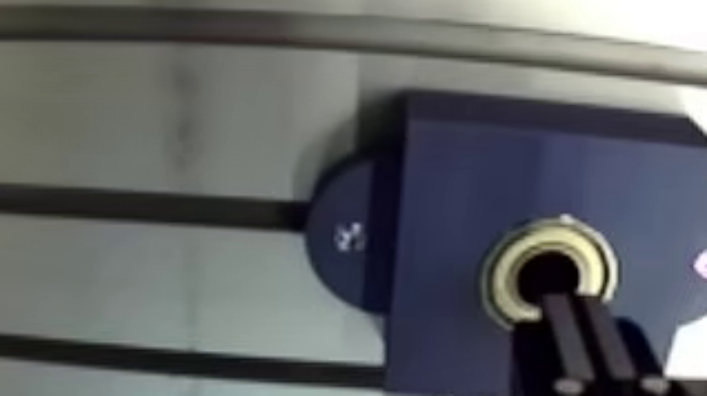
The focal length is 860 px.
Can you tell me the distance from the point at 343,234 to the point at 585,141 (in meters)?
0.064

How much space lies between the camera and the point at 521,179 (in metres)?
0.191

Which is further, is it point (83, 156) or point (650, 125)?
point (83, 156)

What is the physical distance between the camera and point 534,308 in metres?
0.199

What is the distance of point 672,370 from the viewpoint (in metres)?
0.241

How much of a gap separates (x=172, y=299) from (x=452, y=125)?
0.322 feet

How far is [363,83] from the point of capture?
0.685ft

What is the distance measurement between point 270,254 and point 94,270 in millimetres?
51

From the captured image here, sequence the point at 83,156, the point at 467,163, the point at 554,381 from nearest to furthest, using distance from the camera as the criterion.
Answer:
the point at 554,381 → the point at 467,163 → the point at 83,156

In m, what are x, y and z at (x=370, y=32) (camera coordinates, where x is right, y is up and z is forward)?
(0.004, 0.041, 0.208)

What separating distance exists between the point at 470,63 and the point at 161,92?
7.7cm

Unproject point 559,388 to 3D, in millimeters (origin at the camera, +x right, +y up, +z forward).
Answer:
(33, -30, 132)

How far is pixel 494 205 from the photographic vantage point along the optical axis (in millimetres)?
193

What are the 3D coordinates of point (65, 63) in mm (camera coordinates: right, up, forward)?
(-74, 35, 209)

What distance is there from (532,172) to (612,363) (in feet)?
0.194

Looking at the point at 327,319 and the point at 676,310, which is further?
the point at 327,319

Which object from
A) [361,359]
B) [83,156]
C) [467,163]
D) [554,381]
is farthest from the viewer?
[361,359]

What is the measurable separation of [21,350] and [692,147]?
0.662ft

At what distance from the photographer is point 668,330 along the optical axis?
20.6 cm

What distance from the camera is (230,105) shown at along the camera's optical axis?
21.2cm

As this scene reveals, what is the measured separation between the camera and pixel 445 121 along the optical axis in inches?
7.36

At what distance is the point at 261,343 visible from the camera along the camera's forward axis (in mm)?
241
